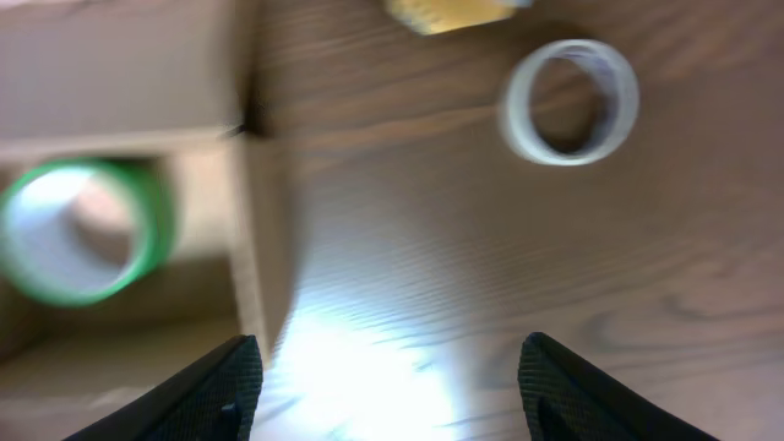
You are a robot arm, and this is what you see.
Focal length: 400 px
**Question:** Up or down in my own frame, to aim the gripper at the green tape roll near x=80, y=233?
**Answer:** Down.

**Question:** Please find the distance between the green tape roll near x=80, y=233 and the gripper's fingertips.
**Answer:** 0.310 meters.

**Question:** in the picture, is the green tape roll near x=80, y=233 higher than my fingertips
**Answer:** Yes.

